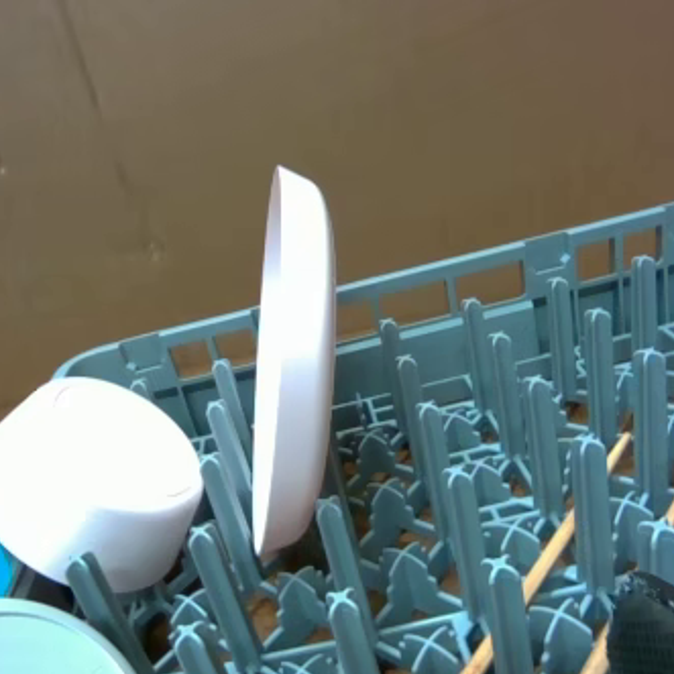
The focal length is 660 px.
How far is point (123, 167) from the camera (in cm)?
57.0
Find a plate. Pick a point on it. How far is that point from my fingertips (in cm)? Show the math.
Where the fingertips would meet: at (289, 607), depth ≈ 9.5 cm
Plate: at (298, 367), depth ≈ 24.1 cm
Forward = object depth - fingertip depth = 24.1 - 9.5 = 14.6 cm
Right of the fingertips ≈ 0.3 cm
Down from the fingertips ≈ -3.4 cm
Straight-line distance = √(forward² + right² + down²) = √(14.6² + 0.3² + (-3.4)²) = 15.0 cm
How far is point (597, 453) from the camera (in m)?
0.257
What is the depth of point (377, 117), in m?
0.548
